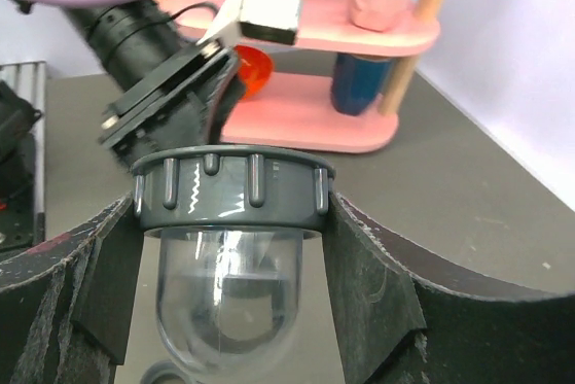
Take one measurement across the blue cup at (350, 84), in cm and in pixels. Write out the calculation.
Physical size: about 7.2 cm
Edge pixels: (332, 81), (380, 89)
Size in the image = sqrt((380 - 332)^2 + (89 - 81)^2) = 49 px
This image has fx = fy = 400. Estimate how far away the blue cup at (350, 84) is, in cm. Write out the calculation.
Depth = focal length * physical size / size in the image = 400 * 7.2 / 49 = 58.8 cm
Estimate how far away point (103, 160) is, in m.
0.579
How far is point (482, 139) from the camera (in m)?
0.685
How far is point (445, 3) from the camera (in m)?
0.783
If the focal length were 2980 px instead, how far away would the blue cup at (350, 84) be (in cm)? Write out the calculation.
Depth = focal length * physical size / size in the image = 2980 * 7.2 / 49 = 437.9 cm
